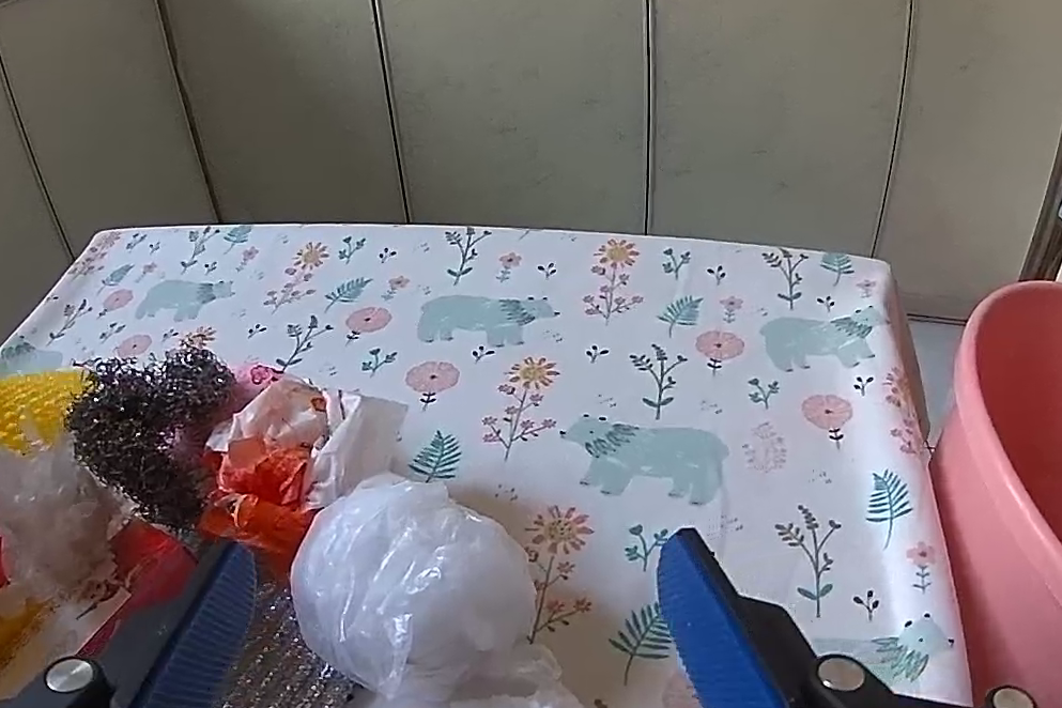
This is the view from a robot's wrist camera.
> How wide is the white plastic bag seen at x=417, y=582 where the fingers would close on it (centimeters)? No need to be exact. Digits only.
7
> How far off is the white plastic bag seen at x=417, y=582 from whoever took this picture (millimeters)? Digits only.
157
